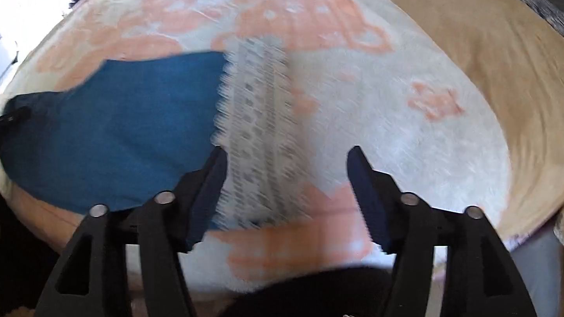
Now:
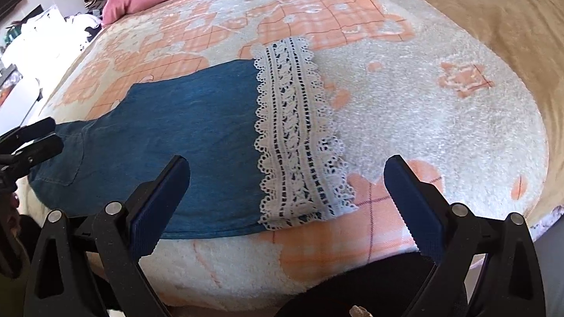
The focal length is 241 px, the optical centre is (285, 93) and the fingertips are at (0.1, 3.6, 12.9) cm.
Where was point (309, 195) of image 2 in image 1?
[263, 199]
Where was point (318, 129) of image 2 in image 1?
[279, 133]
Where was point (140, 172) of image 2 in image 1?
[101, 154]
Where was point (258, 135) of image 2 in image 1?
[215, 130]
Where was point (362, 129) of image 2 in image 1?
[324, 140]
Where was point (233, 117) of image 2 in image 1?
[195, 108]
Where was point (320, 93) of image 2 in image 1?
[286, 97]
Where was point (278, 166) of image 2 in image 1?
[234, 166]
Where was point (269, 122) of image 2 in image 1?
[229, 118]
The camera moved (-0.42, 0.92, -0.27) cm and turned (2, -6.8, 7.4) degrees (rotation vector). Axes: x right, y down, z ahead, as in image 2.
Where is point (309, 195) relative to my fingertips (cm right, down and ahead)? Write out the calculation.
In image 1: (263, 199)
Lens distortion: too large to triangulate
Depth by eye: about 15.1 cm
Right of the camera: about 1.6 cm
Down from the camera: about 6.9 cm
From the fingertips = (right, down, depth) - fingertips = (1.6, 6.9, 15.1) - (0.1, 3.6, 12.9) = (1.5, 3.3, 2.2) cm
Would the fingertips close on that exact spot? no
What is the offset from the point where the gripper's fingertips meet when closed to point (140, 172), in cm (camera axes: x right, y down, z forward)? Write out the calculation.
In image 1: (101, 154)
Lens distortion: too large to triangulate
Depth by eye: about 21.8 cm
Right of the camera: about -15.8 cm
Down from the camera: about 8.7 cm
From the fingertips = (right, down, depth) - fingertips = (-15.8, 8.7, 21.8) - (0.1, 3.6, 12.9) = (-15.9, 5.1, 8.9) cm
Would the fingertips close on that exact spot? no
